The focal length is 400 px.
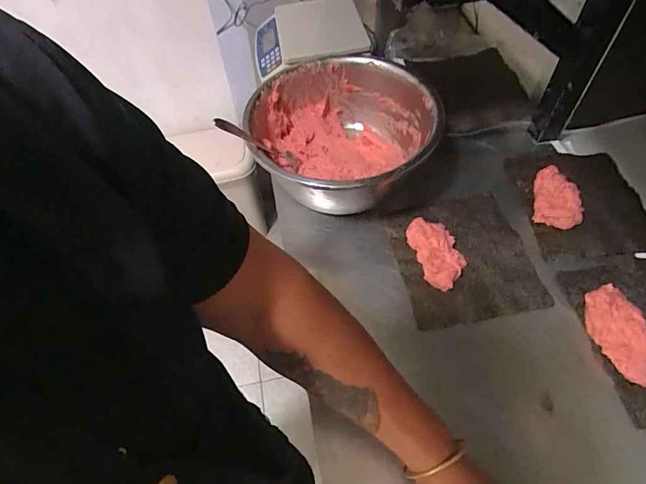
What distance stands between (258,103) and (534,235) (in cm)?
46.8

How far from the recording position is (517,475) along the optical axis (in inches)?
17.23

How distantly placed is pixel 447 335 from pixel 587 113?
49.9 centimetres

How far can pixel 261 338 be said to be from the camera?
0.357m

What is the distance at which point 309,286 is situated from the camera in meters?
0.366

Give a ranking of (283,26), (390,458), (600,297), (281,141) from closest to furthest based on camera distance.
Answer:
(390,458) < (600,297) < (281,141) < (283,26)

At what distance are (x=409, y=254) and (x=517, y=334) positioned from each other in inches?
6.88

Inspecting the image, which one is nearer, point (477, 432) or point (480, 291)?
point (477, 432)

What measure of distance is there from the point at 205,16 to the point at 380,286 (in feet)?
3.213

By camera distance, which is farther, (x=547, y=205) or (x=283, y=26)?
(x=283, y=26)

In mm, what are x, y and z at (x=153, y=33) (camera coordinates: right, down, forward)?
(-481, -592, 1134)

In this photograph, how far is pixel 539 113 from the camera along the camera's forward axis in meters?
0.677

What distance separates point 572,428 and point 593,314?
144mm

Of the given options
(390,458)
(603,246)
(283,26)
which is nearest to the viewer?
(390,458)

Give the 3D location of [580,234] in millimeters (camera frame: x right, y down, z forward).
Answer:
(374, -11, 588)

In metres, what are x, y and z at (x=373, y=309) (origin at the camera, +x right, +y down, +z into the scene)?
(0.069, 0.093, 0.552)

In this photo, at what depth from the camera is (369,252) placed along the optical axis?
60.8 centimetres

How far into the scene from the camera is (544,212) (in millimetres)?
597

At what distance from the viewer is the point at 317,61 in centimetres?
67.3

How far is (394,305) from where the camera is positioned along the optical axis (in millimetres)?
550

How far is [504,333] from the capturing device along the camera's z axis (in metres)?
0.518

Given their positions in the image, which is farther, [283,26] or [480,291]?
[283,26]

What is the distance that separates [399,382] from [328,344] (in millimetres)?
92
